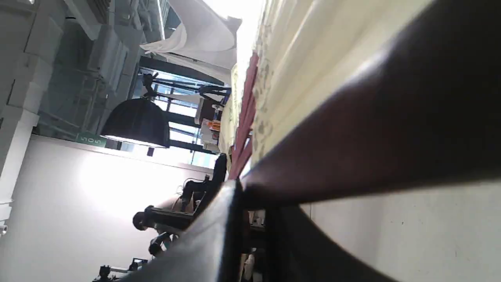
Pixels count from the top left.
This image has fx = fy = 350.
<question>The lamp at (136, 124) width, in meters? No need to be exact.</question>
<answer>It measures about 0.60 m.</answer>
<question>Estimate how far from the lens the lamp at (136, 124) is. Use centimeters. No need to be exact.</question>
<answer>It's about 362 cm away.</answer>
